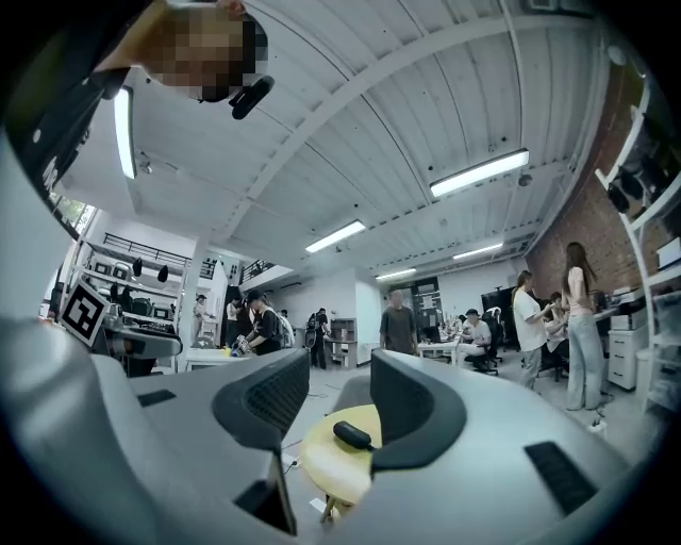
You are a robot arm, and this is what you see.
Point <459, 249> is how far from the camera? approximately 379.8 centimeters
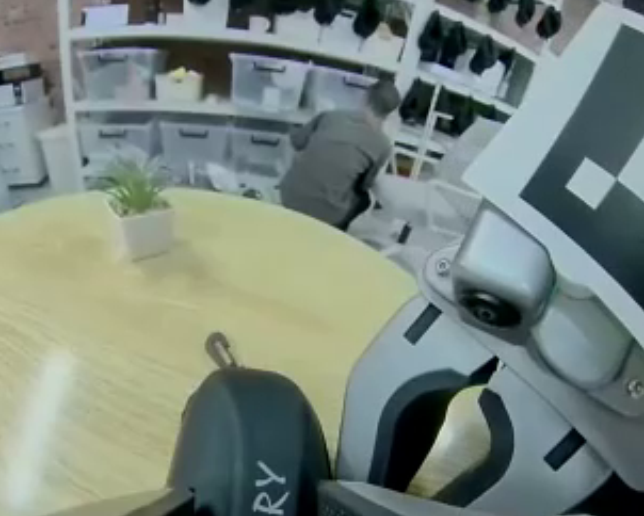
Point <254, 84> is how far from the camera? approximately 184.4 centimeters
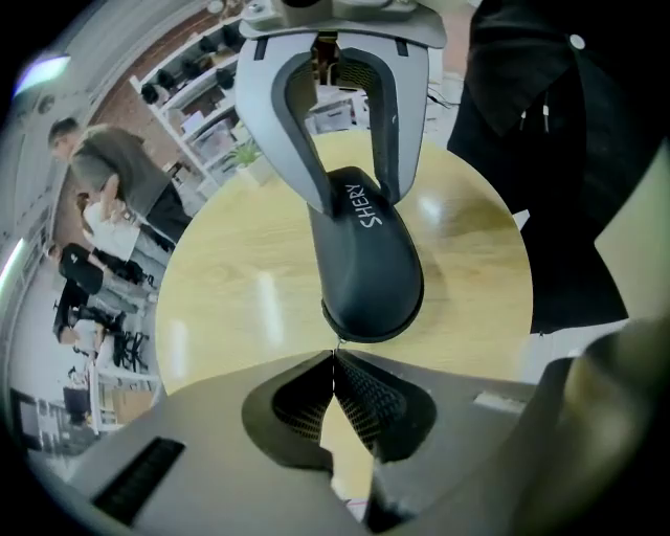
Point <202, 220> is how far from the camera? approximately 28.1 centimeters
